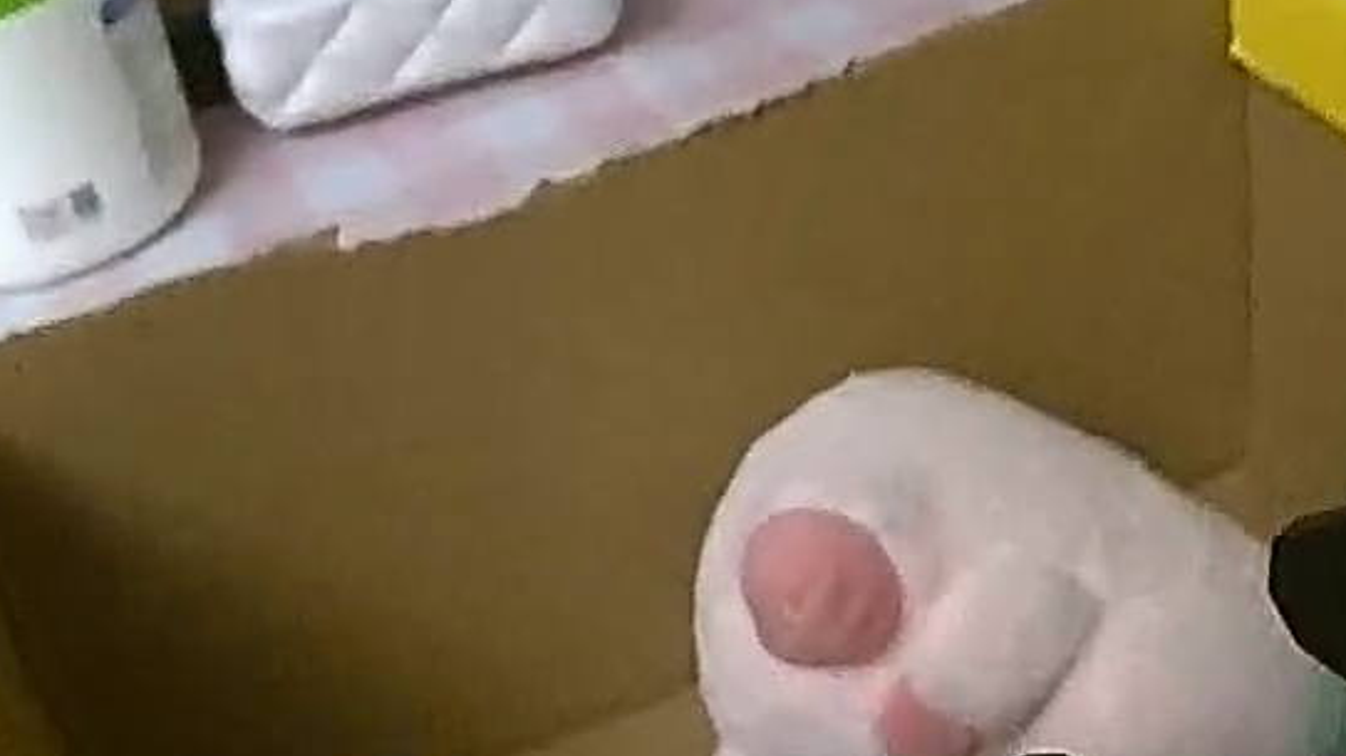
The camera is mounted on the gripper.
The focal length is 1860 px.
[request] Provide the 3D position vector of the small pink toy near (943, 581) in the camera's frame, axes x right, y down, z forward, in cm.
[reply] [2.9, 3.1, 26.0]
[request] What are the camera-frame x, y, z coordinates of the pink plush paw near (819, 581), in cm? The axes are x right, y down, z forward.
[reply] [1.1, 3.0, 25.9]
